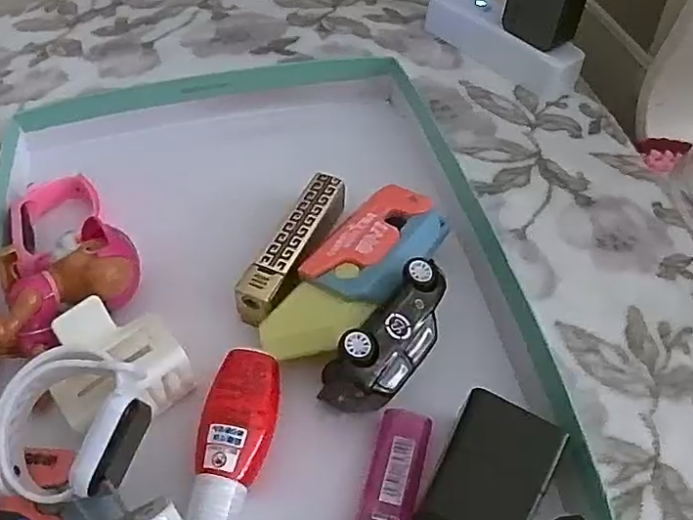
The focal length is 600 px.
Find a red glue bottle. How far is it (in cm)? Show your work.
Location: (236, 423)
Endpoints: (195, 439), (266, 457)
Size in the image = sqrt((266 - 195)^2 + (457 - 439)^2) = 73 px
True size: about 2.6 cm
Depth = focal length * true size / size in the image = 600 * 2.6 / 73 = 21.4 cm
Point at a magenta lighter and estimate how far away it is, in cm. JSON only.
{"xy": [389, 513], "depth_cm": 20.4}
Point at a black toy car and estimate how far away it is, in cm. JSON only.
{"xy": [389, 336], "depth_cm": 21.9}
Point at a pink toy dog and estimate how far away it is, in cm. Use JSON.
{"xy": [53, 288], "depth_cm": 23.3}
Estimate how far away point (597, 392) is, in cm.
23.9
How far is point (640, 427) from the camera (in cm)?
23.0
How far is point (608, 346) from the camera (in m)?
0.251
